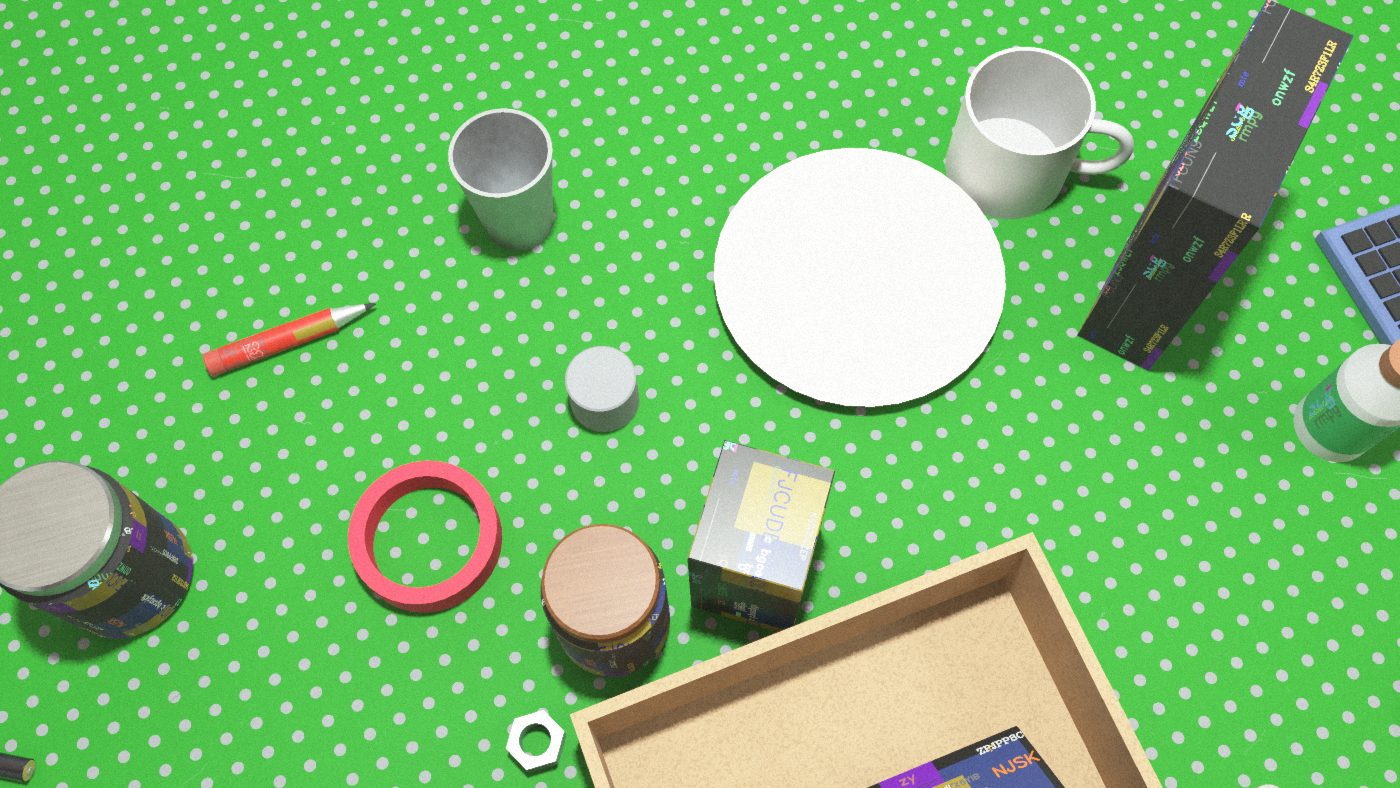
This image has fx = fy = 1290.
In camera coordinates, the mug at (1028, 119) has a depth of 982 mm.
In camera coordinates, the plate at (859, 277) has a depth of 938 mm.
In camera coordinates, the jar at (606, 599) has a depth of 742 mm.
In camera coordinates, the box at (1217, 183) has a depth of 735 mm.
